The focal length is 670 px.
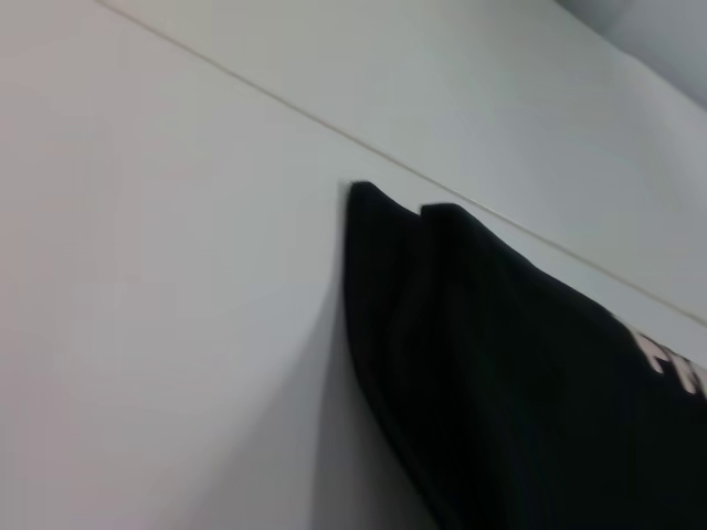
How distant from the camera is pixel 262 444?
0.229 metres

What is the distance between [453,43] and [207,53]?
0.284 meters

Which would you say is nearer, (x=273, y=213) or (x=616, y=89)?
(x=273, y=213)

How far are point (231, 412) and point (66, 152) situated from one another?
0.121 metres

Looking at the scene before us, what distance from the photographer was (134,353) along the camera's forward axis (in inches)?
8.85

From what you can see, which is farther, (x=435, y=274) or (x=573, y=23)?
(x=573, y=23)

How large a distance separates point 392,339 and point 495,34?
18.41 inches

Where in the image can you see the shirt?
[497,377]

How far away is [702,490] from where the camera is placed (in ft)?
1.135

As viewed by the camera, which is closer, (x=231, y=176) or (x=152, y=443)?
(x=152, y=443)

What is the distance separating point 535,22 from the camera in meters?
0.773

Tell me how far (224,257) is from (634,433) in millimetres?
222

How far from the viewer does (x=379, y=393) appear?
26.9 cm

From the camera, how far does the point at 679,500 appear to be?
330 mm

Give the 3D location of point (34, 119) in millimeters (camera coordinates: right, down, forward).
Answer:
(-121, -58, 263)

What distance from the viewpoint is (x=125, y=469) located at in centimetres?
19.7

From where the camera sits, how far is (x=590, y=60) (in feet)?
2.654

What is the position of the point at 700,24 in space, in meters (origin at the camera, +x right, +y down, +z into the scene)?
(0.494, -0.340, 0.944)
